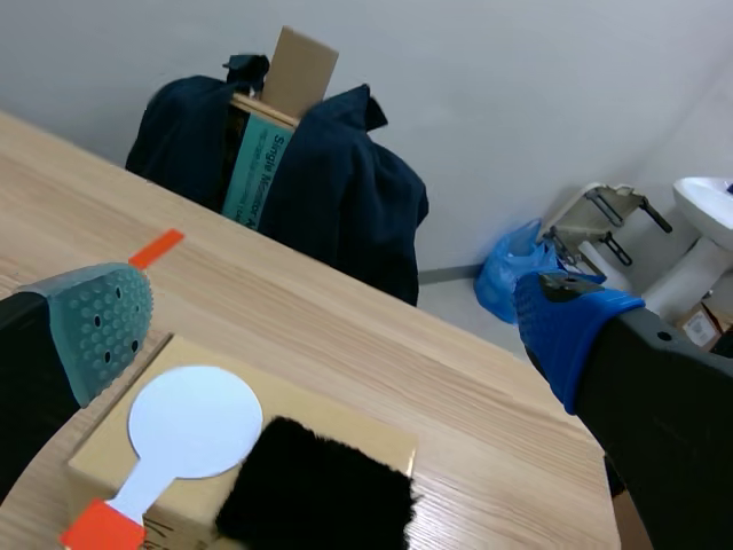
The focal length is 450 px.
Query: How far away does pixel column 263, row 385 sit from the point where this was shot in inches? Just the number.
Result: 11.2
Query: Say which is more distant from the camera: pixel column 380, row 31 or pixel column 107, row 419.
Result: pixel column 380, row 31
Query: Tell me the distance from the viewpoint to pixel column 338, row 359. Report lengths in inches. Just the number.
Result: 17.9
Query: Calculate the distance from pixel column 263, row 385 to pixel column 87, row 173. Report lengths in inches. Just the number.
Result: 16.1
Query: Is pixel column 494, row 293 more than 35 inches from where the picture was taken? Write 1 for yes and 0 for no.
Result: 1
